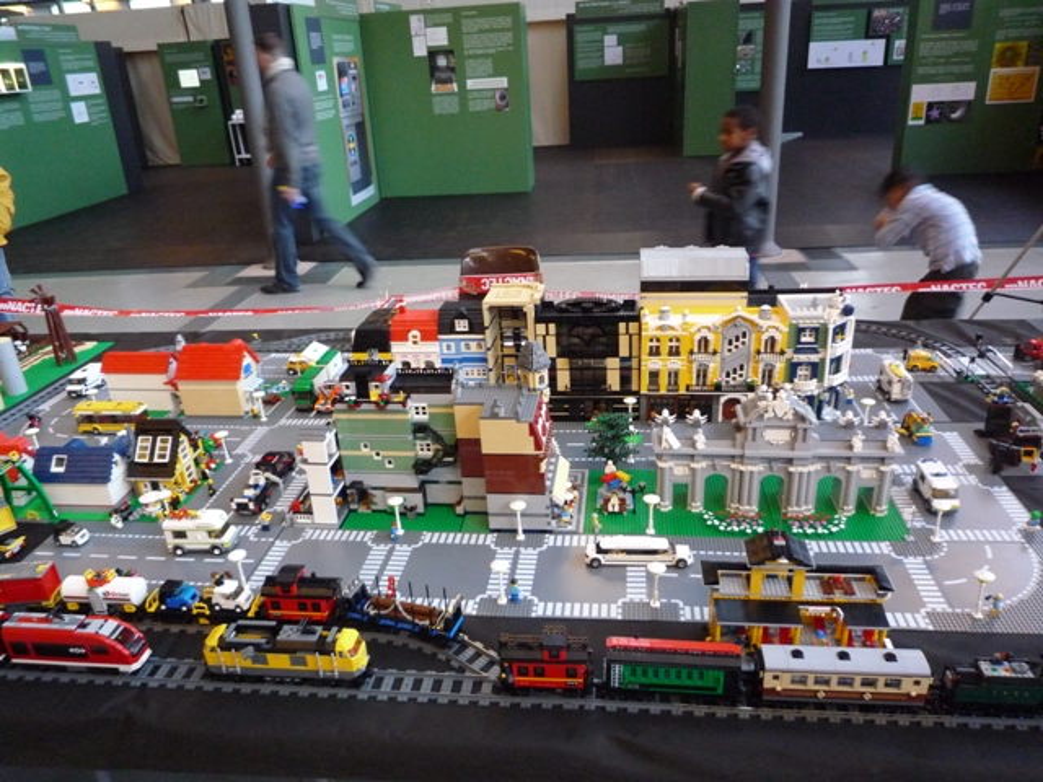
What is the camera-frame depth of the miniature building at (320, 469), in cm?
162.6
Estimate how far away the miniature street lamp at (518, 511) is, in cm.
152.3
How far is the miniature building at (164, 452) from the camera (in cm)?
179.0
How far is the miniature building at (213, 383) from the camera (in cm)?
218.5
